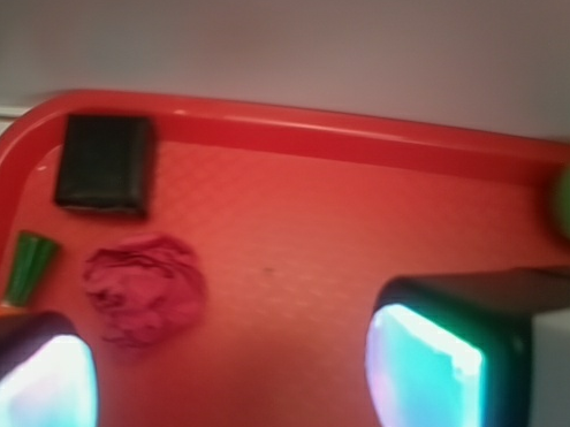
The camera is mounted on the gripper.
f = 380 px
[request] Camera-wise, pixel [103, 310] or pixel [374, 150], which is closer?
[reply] pixel [103, 310]
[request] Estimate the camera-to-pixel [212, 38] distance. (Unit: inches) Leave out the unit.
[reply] 5.6
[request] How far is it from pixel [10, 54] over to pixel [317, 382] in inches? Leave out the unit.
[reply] 7.7
